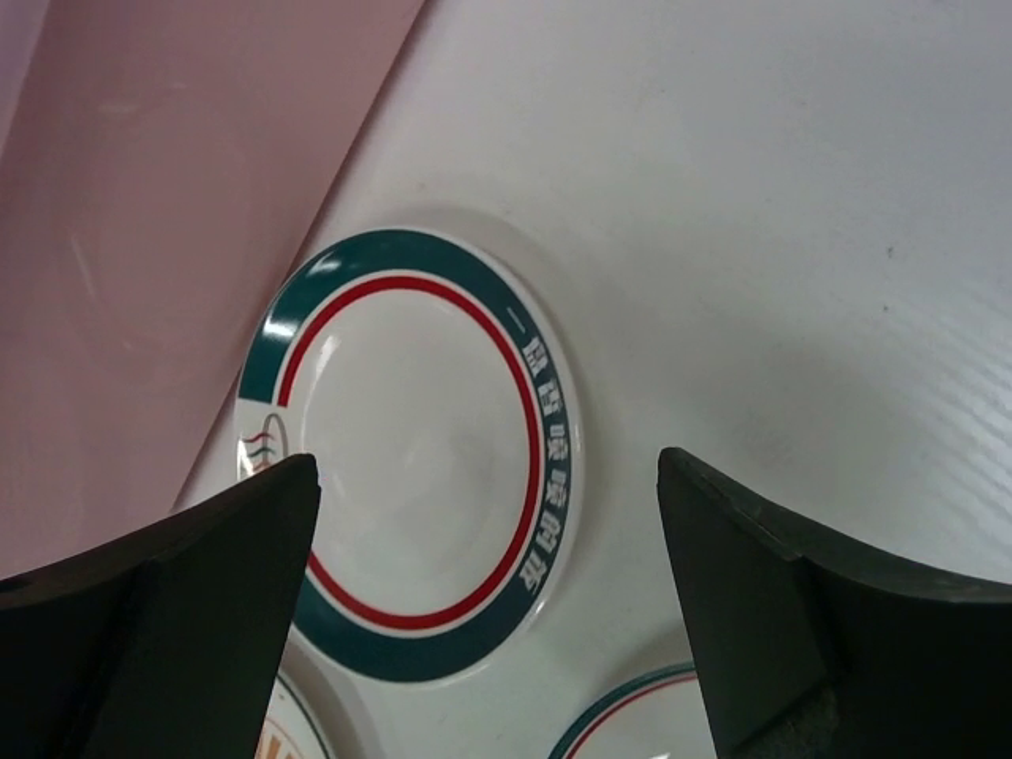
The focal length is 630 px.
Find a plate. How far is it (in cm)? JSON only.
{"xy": [405, 362], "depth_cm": 26.1}
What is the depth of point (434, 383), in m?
0.253
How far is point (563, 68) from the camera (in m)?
0.228
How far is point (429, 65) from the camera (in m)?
0.260
